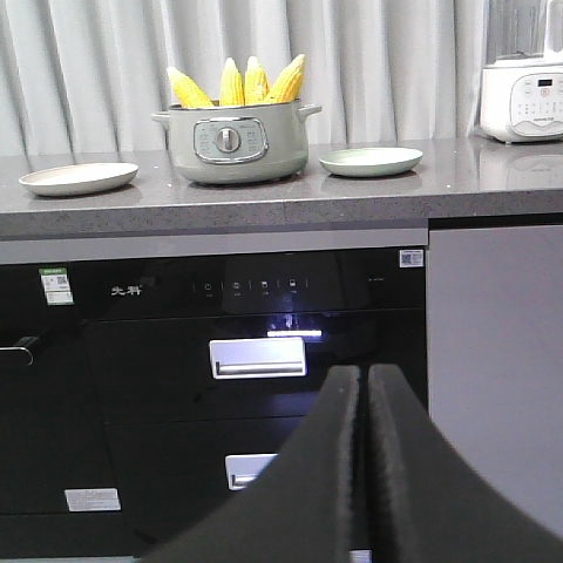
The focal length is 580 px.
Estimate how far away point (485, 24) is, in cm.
138.7
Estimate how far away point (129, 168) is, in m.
1.090
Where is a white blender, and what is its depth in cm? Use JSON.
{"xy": [531, 73], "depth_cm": 124.4}
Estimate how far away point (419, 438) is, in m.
0.088
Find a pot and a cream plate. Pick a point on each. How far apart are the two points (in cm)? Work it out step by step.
Pot: pixel (223, 143), depth ≈ 95.5 cm
Cream plate: pixel (35, 182), depth ≈ 104.3 cm
Gap across the image ≈ 35.9 cm
Depth gap = 104.3 - 95.5 = 8.8 cm
Total distance = √(gap across the image² + depth gap²) = √(35.9² + 8.8²) = 37.0 cm
